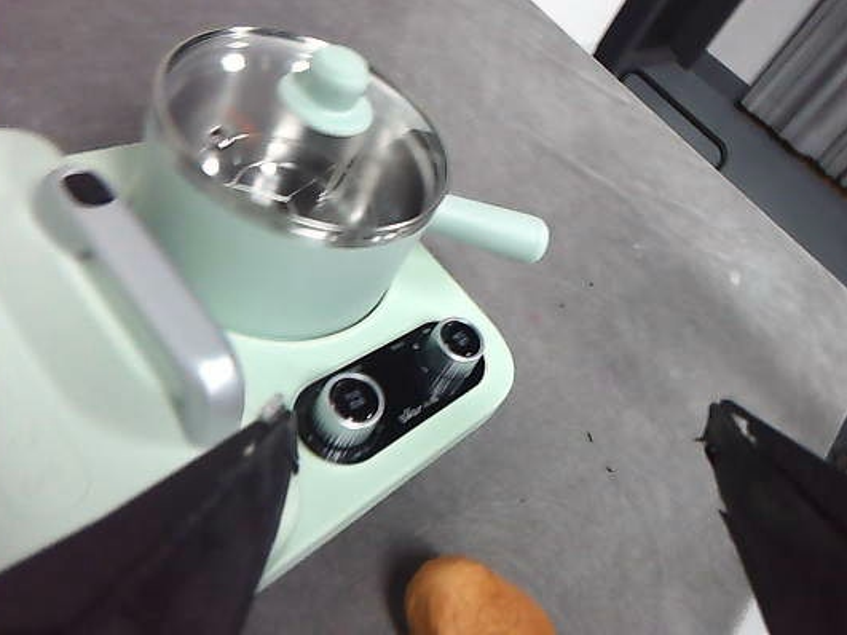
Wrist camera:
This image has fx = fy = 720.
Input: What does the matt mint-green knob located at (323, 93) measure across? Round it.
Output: around 4 centimetres
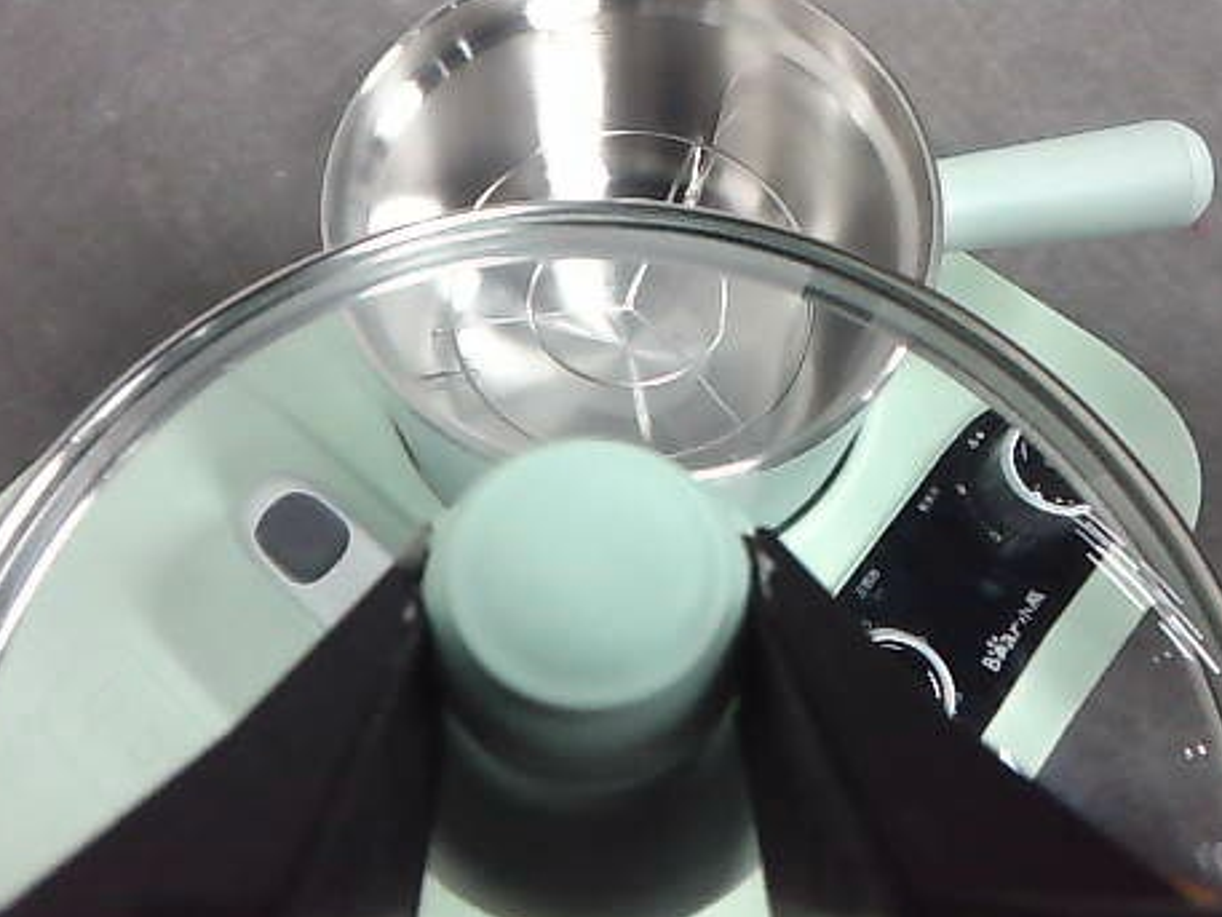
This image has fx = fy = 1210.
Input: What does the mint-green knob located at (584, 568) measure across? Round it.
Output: around 3 centimetres
